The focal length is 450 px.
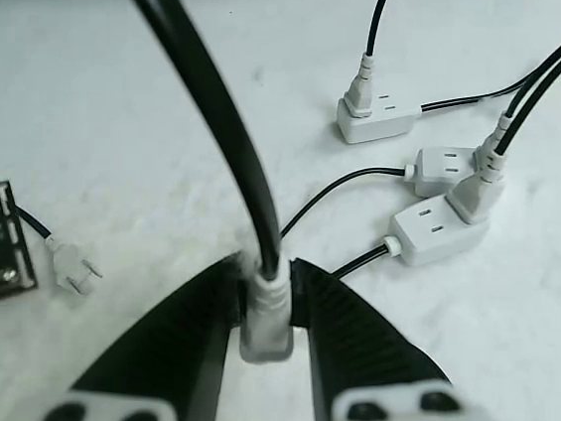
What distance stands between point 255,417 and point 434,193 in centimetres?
15.9

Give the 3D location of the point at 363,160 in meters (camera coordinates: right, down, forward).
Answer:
(0.056, -0.034, 0.300)

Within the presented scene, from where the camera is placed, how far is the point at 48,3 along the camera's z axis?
464mm

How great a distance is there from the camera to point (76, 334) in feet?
0.805

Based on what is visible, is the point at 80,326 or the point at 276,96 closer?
the point at 80,326

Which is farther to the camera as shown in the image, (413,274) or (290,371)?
(413,274)

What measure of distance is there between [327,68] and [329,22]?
6.5 centimetres

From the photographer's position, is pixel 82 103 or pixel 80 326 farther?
pixel 82 103

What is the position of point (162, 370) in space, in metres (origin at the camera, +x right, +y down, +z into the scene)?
(-0.022, 0.030, 0.087)

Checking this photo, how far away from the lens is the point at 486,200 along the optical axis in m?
0.231

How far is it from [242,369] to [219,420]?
0.080 ft

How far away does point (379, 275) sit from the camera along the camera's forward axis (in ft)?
0.823

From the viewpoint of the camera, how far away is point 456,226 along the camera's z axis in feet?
0.792

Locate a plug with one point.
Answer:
[265,316]

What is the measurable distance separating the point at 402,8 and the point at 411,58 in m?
0.073

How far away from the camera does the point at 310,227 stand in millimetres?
272

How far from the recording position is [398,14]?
0.397 meters

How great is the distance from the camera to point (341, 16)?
0.401 metres
